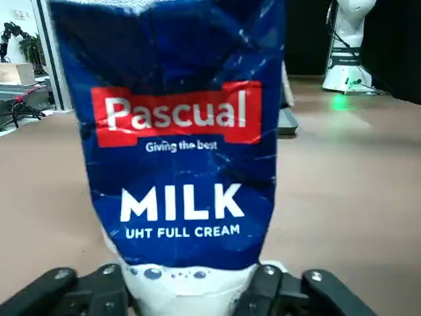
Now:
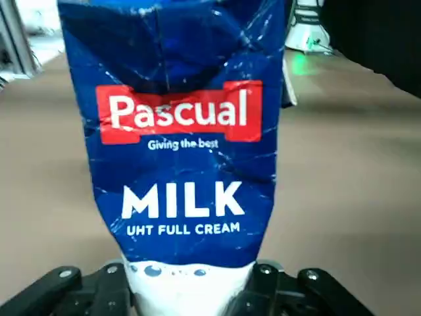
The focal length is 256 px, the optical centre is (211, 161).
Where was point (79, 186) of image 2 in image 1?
[69, 208]
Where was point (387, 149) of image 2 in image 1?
out of view
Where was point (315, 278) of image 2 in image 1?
on the gripper
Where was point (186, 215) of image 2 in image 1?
moved
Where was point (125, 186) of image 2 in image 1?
moved
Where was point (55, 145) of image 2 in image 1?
[62, 167]
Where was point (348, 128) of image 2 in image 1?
[400, 161]
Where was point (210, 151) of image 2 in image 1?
moved
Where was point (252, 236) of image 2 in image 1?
moved
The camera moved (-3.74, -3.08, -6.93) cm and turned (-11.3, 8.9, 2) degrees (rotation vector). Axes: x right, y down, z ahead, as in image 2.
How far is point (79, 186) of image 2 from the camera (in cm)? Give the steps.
Same point in image 1: (69, 208)
Lens distortion: small
Without the rotation = (69, 208) rotated by (11.3, -8.9, -2) degrees = (16, 165)
Parallax in x = 16 − 79 = -63 px
Pixels from centre = 16 − 211 = -195 px
Depth = (focal length × move right − pixels from centre × move ahead) / parallax = (256 × (-3.74) − (-195) × (-6.93)) / (-63) = (-957.44 − 1351.35) / (-63) = -2308.79 / (-63) = 36.6 cm
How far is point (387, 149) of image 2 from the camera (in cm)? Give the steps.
Same point in image 1: out of view, so can't triangulate
Estimated depth ≈ 51.2 cm
